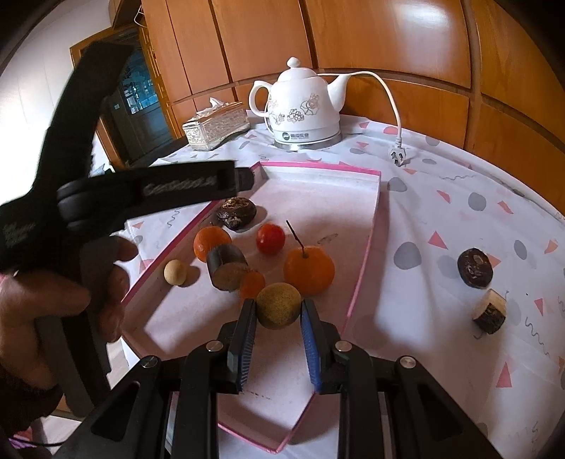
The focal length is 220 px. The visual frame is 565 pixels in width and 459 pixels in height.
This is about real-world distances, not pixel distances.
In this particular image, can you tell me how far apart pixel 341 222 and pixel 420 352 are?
0.514 ft

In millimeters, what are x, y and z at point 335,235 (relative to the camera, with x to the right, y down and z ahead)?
(60, -11, 220)

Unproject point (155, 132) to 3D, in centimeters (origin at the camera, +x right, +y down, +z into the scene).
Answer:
(-235.8, -221.1, 330.9)

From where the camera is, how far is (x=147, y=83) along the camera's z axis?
2.819m

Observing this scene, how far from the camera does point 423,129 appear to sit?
336mm

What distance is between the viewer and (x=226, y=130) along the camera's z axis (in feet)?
1.782

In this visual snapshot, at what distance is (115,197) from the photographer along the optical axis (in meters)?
0.061

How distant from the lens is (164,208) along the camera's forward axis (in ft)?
0.256

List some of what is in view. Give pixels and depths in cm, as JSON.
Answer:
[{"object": "tan round fruit", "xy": [279, 305], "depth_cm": 11.3}, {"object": "red tomato", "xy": [270, 239], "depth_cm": 20.8}, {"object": "small pale ball", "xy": [176, 272], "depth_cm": 19.9}, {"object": "patterned cloth", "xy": [441, 226], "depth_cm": 20.7}]

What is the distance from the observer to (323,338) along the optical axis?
0.278 ft

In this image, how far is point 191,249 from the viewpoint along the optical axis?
9.51 inches

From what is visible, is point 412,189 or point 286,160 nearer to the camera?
point 412,189

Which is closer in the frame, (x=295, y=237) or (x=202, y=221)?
(x=295, y=237)

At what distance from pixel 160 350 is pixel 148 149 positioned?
445.7cm

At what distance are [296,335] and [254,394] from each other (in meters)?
0.056

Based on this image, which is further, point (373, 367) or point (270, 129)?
point (270, 129)

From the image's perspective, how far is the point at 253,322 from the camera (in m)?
0.105

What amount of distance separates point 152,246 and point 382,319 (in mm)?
292
